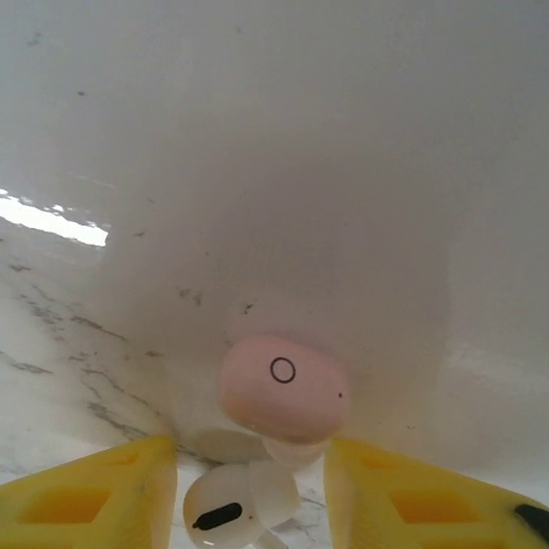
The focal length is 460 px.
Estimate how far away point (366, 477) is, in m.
0.071
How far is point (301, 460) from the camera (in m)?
0.087
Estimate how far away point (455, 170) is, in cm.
6.1
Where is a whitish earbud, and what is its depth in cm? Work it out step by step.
Location: (234, 503)
Edge pixels: (184, 500), (294, 511)
Apparent span = √((294 − 184)² + (511 − 500)²) = 111 px
Physical span ≈ 2.2 cm
Distance = focal length × physical span ÷ apparent span = 460 × 2.2 ÷ 111 = 9.1 cm
